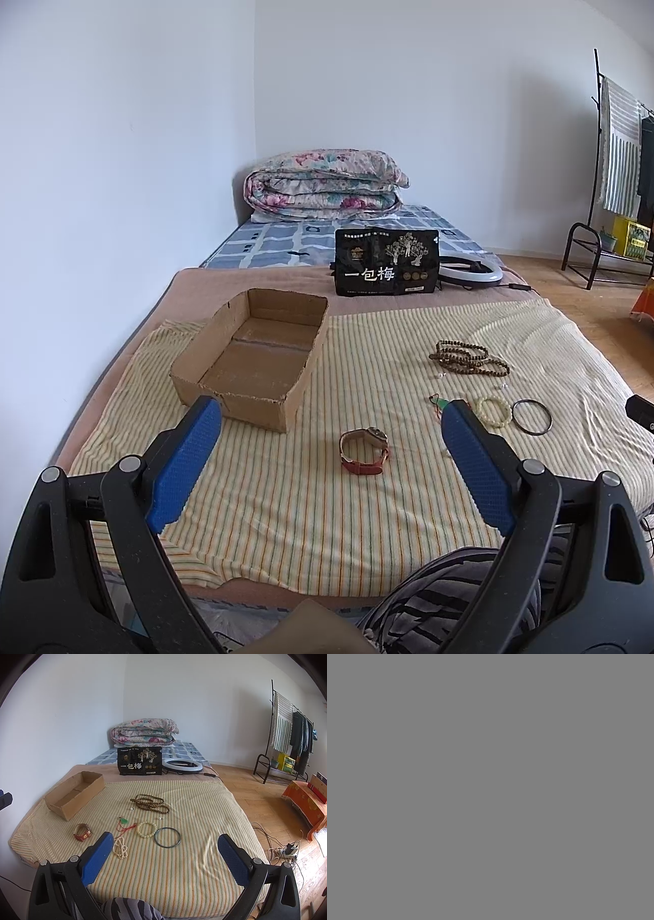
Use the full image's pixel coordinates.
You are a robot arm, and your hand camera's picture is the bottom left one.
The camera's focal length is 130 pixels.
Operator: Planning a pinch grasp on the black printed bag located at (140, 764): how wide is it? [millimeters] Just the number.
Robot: 149
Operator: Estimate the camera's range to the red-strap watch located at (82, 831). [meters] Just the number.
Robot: 0.316
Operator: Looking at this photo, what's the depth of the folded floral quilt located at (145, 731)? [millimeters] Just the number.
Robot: 1216
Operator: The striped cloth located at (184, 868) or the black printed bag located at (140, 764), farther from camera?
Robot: black printed bag
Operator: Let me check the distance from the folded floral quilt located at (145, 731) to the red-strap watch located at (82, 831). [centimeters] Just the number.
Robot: 120.5
